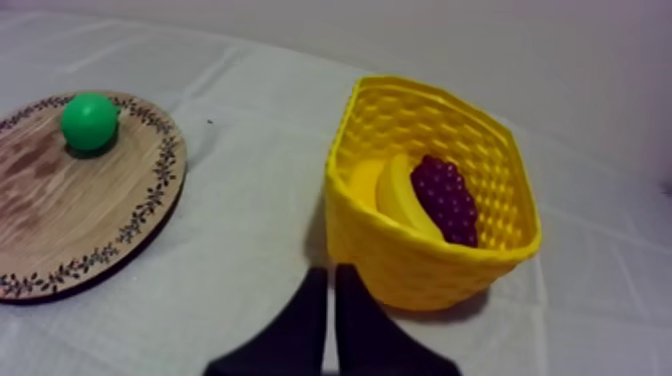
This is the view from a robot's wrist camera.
Kindly provide the distance between the spot at <409, 330> and the spot at <265, 93>. (in centimetres) A rough figure will do.

36

Kindly provide the distance between the spot at <194, 20> and the spot at <584, 107>. (in centimetres) A rough figure will do.

73

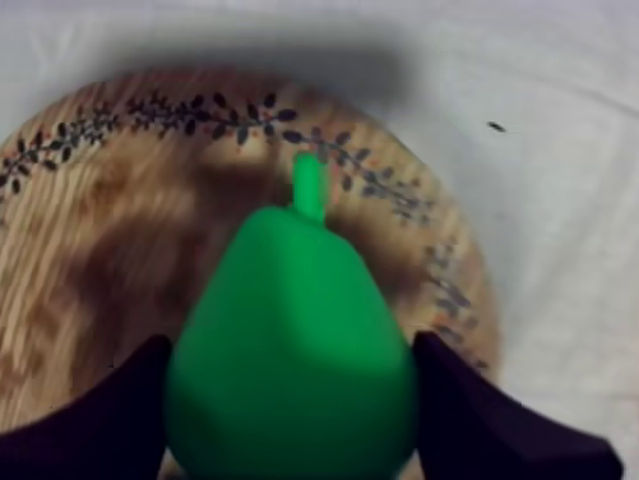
Kindly provide the distance between the spot at <100, 275> and the spot at <332, 212>. (in centimetres) A rough figure will do.

11

Kindly provide the distance between the spot at <612, 322> and the spot at <403, 124>. (in centimetres) A rough figure will do.

16

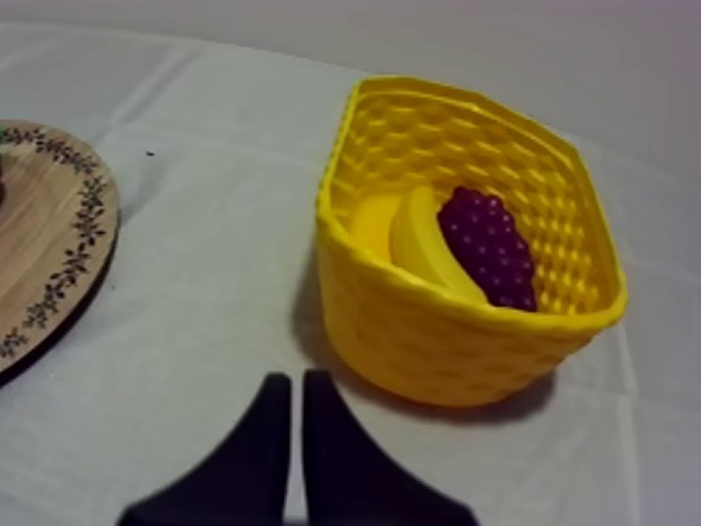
Kindly provide the distance between the spot at <235, 321> and the spot at <434, 223>. (in centimetres) A rough figure will do.

16

Kindly provide the distance between the spot at <69, 83> and the spot at <400, 168>. (in centimetres) A rough figure will do.

36

